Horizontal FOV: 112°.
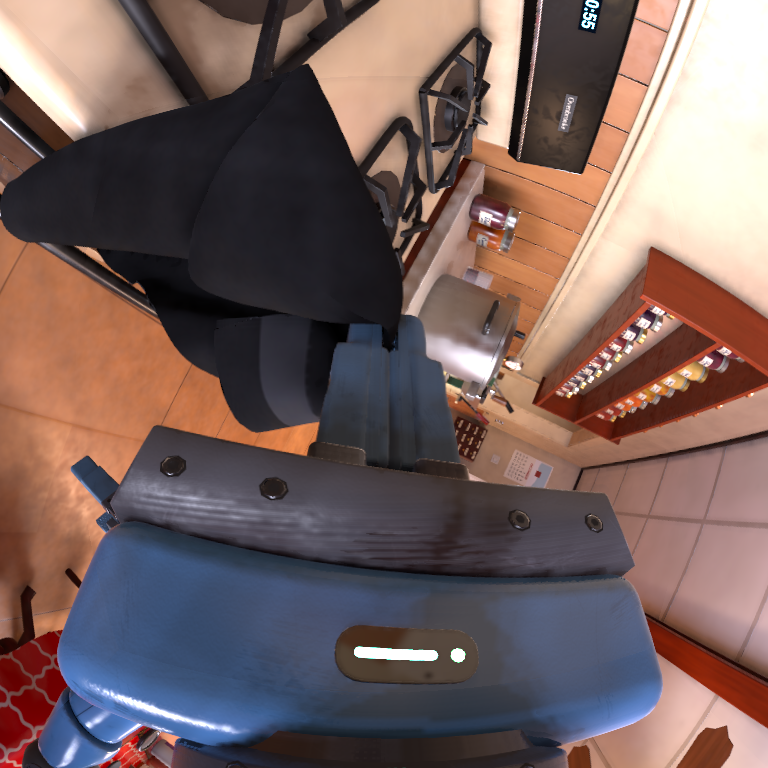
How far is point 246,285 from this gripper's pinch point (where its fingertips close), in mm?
56

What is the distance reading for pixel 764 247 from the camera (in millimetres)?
573

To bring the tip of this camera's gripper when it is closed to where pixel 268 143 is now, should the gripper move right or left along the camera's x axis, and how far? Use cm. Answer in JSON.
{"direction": "left", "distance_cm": 3.5}

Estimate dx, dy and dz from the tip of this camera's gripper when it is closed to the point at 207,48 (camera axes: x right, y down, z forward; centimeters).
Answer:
(-10.5, -18.5, 0.4)

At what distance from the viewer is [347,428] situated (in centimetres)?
8.9

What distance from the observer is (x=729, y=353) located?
0.786 metres

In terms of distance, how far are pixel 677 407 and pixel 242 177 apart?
5.551 ft

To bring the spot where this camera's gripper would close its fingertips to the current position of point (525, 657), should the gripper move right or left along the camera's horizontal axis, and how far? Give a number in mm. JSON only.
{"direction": "right", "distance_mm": 21}

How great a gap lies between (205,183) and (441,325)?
79.7 cm

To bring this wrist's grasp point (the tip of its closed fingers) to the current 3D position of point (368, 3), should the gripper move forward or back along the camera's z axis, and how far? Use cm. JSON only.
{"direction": "forward", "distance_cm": 7.4}

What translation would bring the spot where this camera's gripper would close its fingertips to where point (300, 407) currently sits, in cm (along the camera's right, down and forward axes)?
(-3.4, 2.6, 0.7)

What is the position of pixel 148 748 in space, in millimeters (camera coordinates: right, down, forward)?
(-776, 1200, 717)

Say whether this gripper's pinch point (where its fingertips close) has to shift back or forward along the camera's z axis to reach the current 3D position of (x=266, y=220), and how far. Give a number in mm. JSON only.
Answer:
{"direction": "back", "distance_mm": 42}

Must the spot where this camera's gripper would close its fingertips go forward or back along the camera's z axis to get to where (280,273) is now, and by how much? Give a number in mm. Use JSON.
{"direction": "back", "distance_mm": 37}

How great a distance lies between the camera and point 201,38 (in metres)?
0.149

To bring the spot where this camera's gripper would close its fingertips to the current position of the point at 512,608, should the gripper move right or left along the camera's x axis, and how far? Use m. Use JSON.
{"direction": "right", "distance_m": 0.020}

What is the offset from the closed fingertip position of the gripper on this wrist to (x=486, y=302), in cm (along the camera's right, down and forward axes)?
(24.2, -17.5, 73.5)

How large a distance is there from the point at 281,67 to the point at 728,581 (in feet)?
6.573

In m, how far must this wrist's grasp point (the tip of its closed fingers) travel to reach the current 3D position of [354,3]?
0.326

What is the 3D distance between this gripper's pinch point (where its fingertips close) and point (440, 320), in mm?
763
